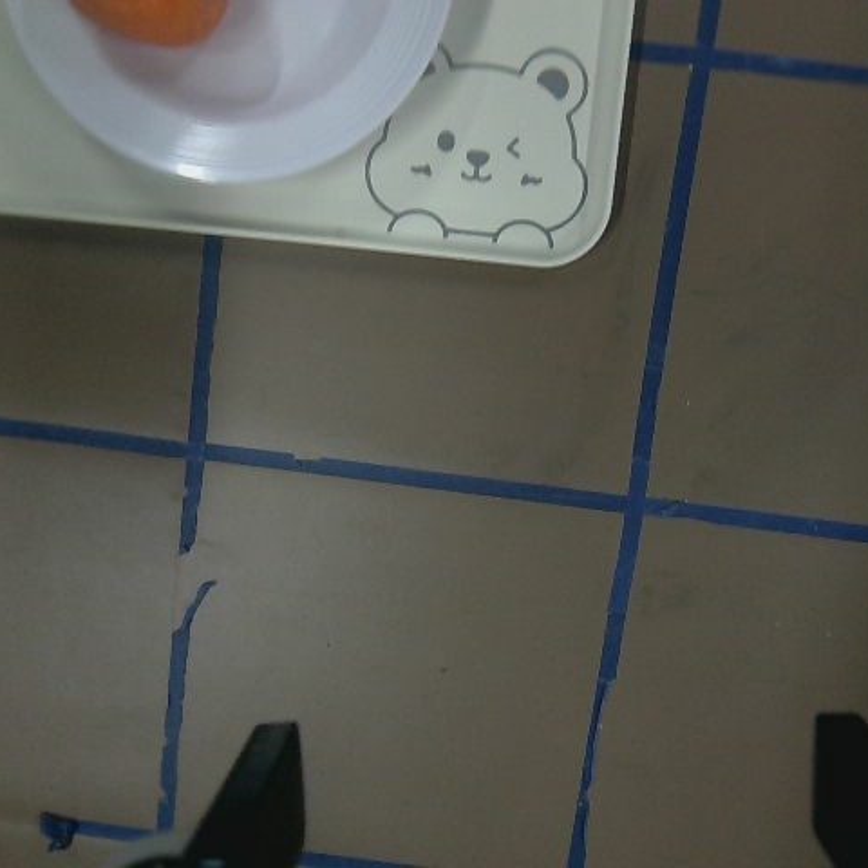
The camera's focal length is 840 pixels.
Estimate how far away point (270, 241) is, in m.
0.446
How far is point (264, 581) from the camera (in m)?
0.469
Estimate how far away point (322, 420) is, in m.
0.457
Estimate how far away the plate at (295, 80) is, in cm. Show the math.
Real size ≈ 18.6 cm
Edges: (49, 91), (409, 91)
Size in pixels = 409 − 49 = 360 px
Distance from the camera = focal length × real size / size in pixels = 840 × 18.6 / 360 = 43.4 cm
